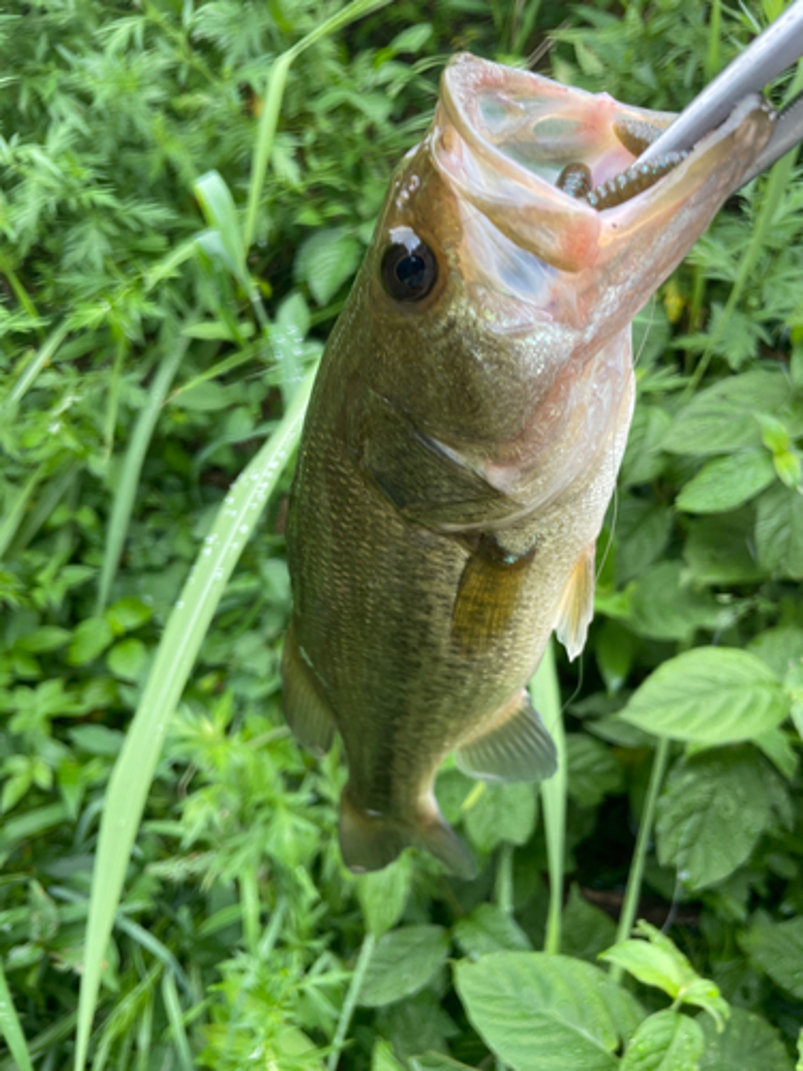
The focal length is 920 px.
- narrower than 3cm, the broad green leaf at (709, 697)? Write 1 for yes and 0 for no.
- 0
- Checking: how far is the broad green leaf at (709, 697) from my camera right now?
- I'd say 42.4cm.
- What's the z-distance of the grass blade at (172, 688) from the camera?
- It's about 38.4cm away.
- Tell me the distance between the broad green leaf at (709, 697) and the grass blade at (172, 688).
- They're about 24.2cm apart.
